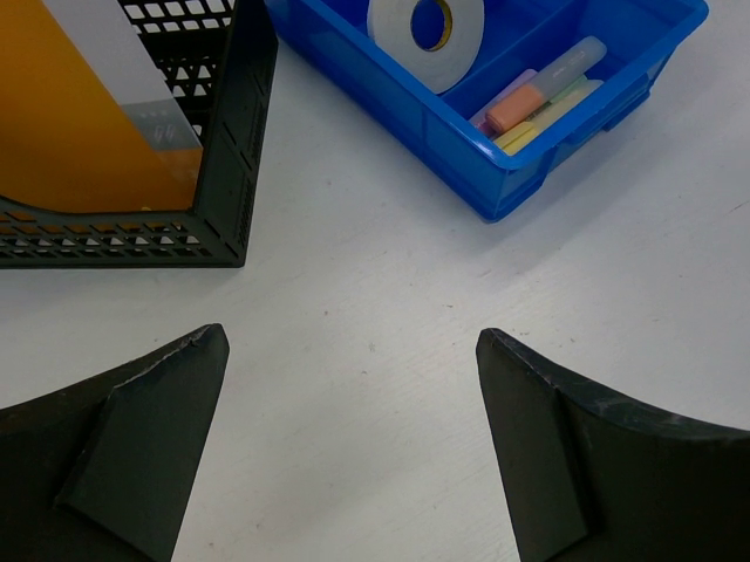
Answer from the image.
Give the depth of the tape roll relative to the camera. Tell me briefly.
=> Looks like 388 millimeters.
How wide is the orange-capped highlighter @ 590,52 from the gripper's point of view? Tell me briefly.
=> roughly 23 millimeters
Along the viewing direction, how far away is the orange-capped highlighter @ 590,52? Tell me briefly.
=> 371 millimeters from the camera.
How far from the tape roll @ 441,64 is the orange-capped highlighter @ 590,52? Tell me briefly.
=> 120 millimeters
